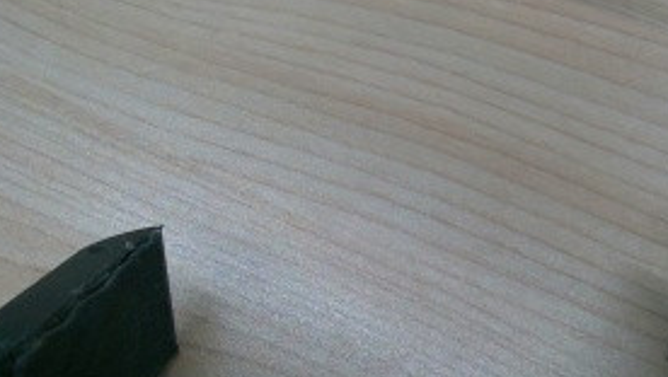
If you measured straight from point [456, 180] to point [398, 83] with a ruler, what would you get, in centimeters? -> 3.3 centimetres
what is the distance from camera to point [267, 119] minus the distance to point [456, 361]
Use centimeters. -> 3.4 centimetres
How far is point [398, 83] from me, looking through this camera, in centimeters? -> 14.3 centimetres
need distance point [456, 361] to point [153, 267]
Use centimeters. -> 6.3 centimetres
What's the camera depth reading for point [301, 262], in centimeters? -> 12.2 centimetres
what depth is point [153, 267] at
Use centimeters. -> 8.5 centimetres
Distance of point [456, 180] from the lens, in centimeters? -> 12.8 centimetres
Point [632, 337] — depth, in centimeters? -> 10.6 centimetres
